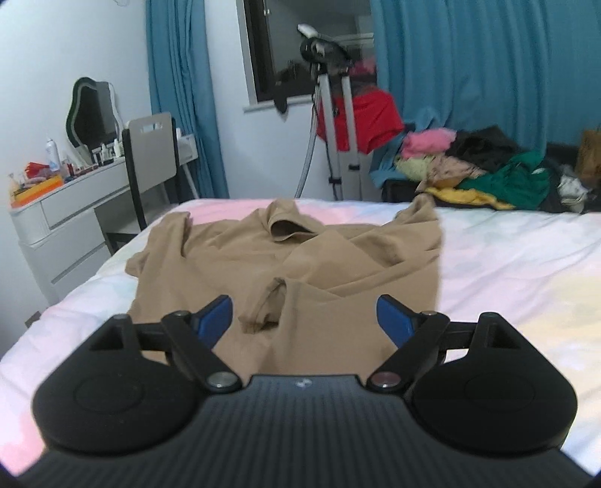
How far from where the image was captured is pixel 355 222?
1.507ft

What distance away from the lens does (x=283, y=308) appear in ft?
0.80

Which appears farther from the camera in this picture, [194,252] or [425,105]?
[425,105]

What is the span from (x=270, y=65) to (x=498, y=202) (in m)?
1.51

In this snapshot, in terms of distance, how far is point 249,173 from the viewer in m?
1.79

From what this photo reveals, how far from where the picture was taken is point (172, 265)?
1.234ft

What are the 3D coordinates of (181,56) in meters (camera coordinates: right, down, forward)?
(-0.798, -1.155, 1.425)

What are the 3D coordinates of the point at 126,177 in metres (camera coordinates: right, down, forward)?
(-0.871, -0.275, 1.151)

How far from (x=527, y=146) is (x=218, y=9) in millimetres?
2045

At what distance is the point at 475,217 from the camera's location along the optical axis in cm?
42.6

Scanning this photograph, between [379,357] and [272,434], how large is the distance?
0.645 ft

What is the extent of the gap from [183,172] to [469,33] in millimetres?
1817

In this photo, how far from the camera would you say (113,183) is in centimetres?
108.0

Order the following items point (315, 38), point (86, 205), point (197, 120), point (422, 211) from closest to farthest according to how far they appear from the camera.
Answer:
point (422, 211) < point (315, 38) < point (86, 205) < point (197, 120)

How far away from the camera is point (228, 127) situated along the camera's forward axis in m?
1.70

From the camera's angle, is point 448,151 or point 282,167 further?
point 282,167

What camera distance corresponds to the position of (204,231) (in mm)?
448

